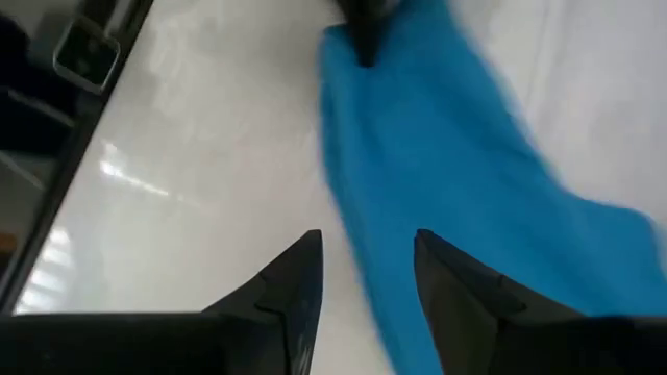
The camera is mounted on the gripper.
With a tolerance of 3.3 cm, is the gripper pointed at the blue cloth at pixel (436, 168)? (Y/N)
N.

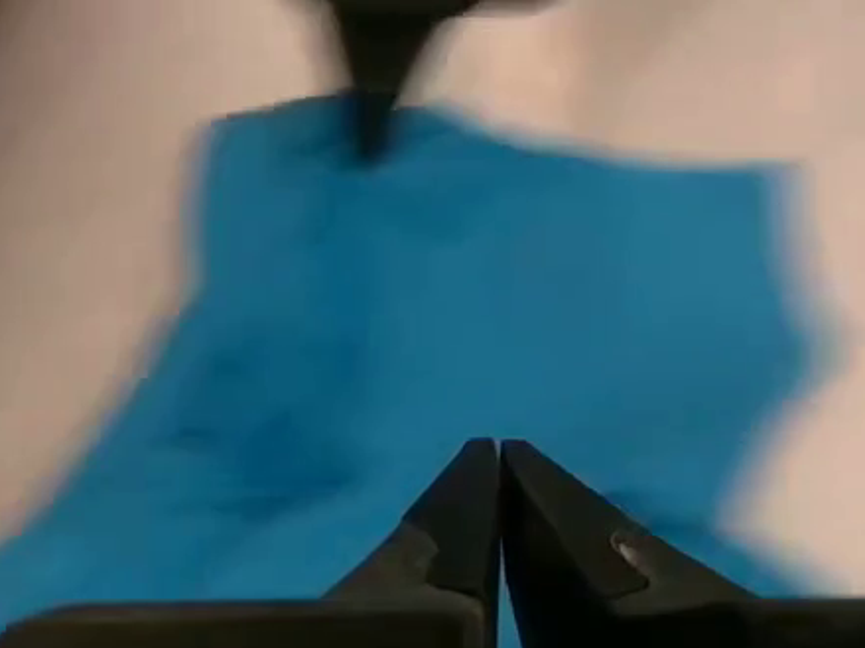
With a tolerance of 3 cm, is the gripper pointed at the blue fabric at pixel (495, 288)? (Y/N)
Y.

